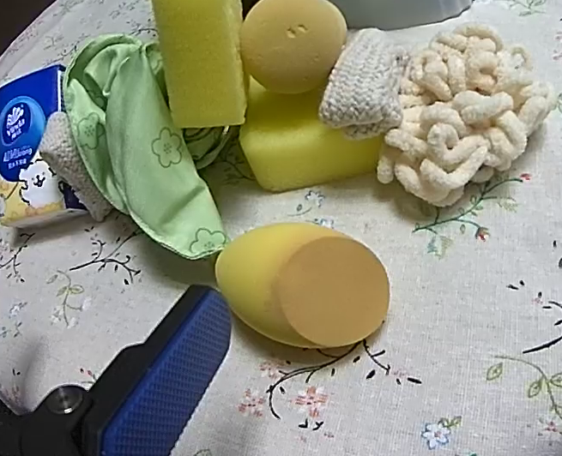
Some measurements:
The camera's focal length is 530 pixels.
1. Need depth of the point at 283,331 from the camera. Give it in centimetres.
15.4 centimetres
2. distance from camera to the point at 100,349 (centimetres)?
20.3 centimetres
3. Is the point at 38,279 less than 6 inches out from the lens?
no
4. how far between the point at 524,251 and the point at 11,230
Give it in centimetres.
27.1 centimetres
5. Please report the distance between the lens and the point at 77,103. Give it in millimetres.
206 millimetres
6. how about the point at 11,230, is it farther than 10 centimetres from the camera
yes
